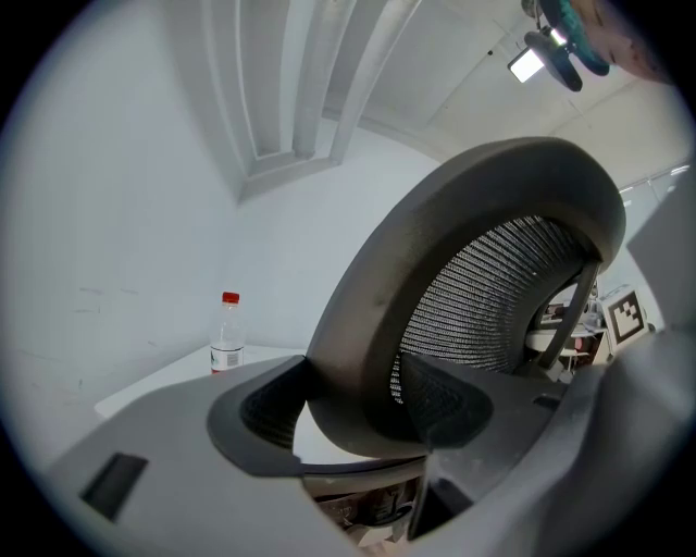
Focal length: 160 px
* **measured distance point (x=400, y=172) to the bottle at (x=225, y=333):** 137.1 centimetres.
* **camera-nearest of point (x=376, y=196) and the bottle at (x=225, y=333):** The bottle at (x=225, y=333).
* **distance from camera to point (x=312, y=169):** 89.6 centimetres.
* **front-most of point (x=400, y=172), point (x=340, y=150):** Point (x=340, y=150).
* **camera depth of point (x=385, y=178):** 103.7 centimetres.
* **depth to point (x=321, y=195):** 88.1 centimetres.
* **real distance point (x=340, y=150) to point (x=385, y=205):** 43.8 centimetres.
* **camera range to point (x=385, y=205):** 99.3 centimetres.
